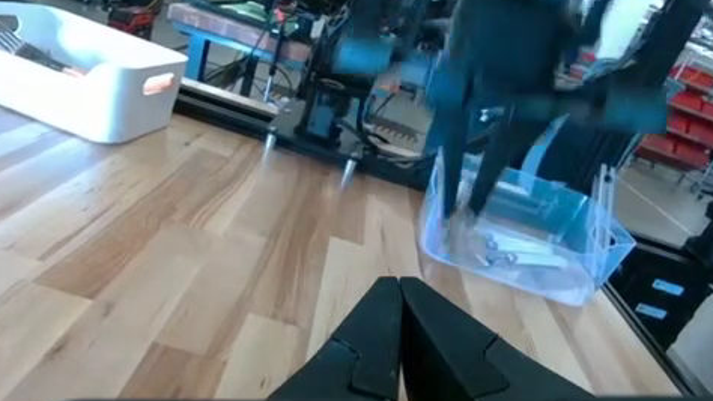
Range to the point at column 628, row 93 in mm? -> 252 millimetres
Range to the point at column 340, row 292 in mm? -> 381 millimetres
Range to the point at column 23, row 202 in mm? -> 358 millimetres
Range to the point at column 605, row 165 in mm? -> 631 millimetres
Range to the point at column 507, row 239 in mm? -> 478 millimetres
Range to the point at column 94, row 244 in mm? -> 341 millimetres
